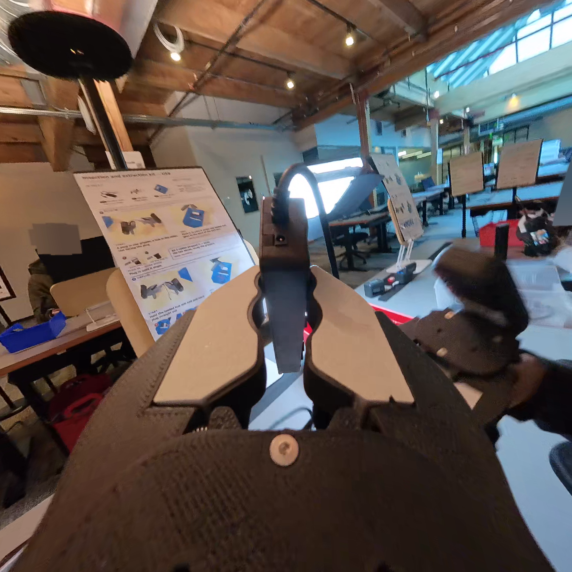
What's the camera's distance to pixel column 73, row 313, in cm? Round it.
Approximately 139 cm.

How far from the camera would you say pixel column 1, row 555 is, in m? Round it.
0.36 m.

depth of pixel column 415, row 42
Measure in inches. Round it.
I'd say 157 in.

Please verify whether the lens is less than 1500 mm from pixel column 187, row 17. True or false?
False.

